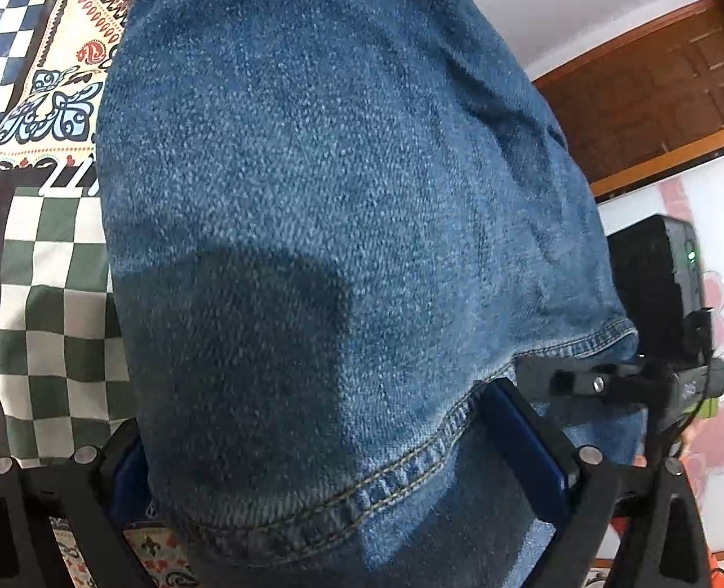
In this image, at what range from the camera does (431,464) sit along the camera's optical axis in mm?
83

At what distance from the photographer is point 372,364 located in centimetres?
7.1

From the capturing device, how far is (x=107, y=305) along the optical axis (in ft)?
0.263

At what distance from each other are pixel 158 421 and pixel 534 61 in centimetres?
238.2

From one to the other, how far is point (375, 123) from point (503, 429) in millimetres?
90

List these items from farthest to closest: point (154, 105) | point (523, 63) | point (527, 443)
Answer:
1. point (523, 63)
2. point (527, 443)
3. point (154, 105)

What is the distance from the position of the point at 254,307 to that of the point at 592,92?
2.094 metres

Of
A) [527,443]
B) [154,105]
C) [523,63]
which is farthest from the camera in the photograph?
[523,63]

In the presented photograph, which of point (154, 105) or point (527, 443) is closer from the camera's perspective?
point (154, 105)

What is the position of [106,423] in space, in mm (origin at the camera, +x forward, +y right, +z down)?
(78, -76, 40)

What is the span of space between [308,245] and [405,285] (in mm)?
24

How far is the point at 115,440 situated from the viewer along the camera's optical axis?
0.065 m

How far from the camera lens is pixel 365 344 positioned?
0.070 meters

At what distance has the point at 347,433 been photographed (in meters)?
0.068

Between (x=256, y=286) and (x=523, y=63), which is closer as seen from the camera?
(x=256, y=286)

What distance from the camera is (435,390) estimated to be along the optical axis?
8.4 cm

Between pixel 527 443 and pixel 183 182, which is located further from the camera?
pixel 527 443

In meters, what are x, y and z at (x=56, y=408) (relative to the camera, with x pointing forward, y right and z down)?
(0.069, -0.091, 0.036)

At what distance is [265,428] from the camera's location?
0.205 ft

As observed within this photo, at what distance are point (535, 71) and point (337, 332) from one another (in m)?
2.307

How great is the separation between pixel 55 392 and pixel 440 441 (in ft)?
0.374

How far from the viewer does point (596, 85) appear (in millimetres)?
1290

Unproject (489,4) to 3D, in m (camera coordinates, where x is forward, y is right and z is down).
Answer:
(1.139, 0.646, -1.377)
